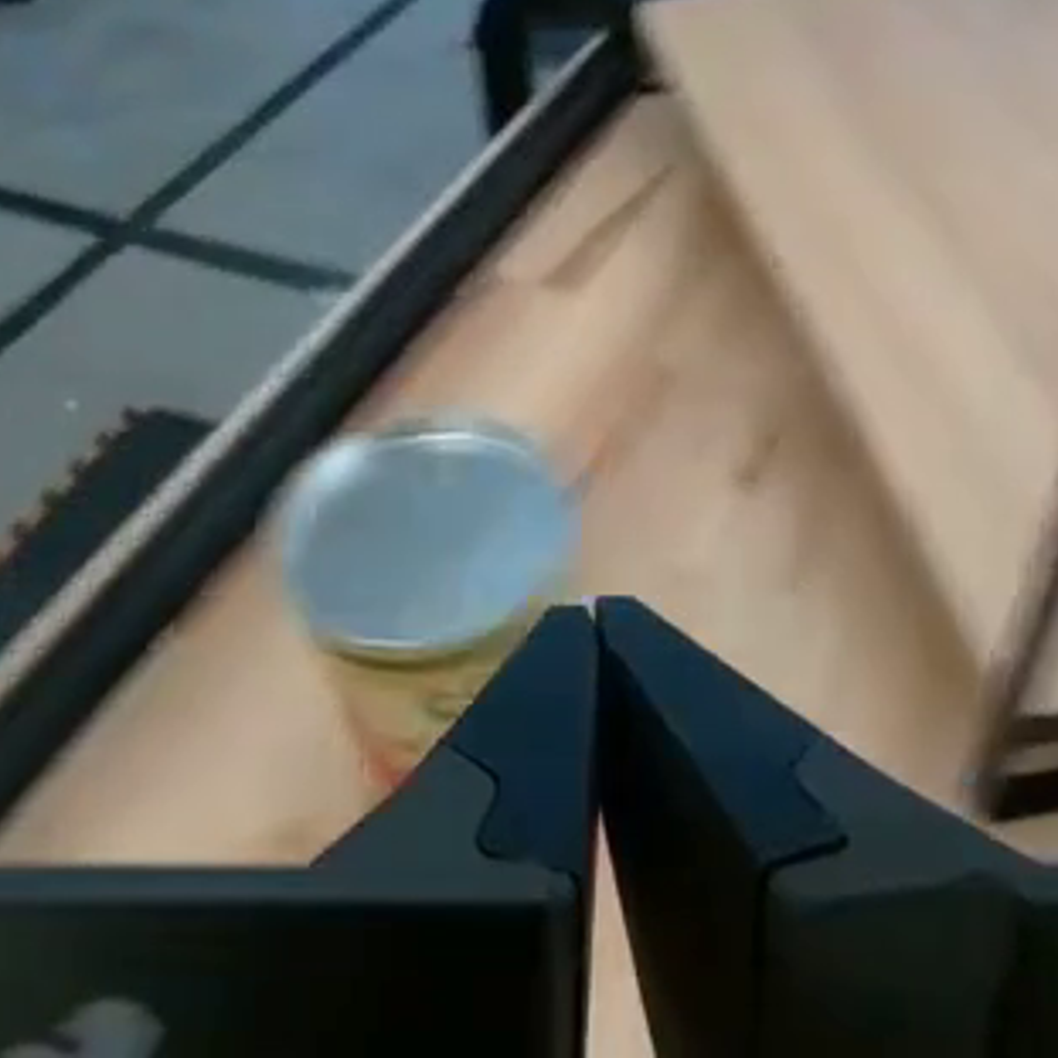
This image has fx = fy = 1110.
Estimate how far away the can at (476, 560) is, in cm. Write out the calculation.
Actual span ≈ 6.2 cm
Edges: (315, 635), (575, 516)
Apparent span = √((575 − 315)² + (635 − 516)²) = 286 px
Depth = focal length × actual span / apparent span = 1110 × 6.2 / 286 = 24.1 cm
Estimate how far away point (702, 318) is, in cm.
43.1
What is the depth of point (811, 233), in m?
0.387
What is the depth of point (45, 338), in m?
1.865
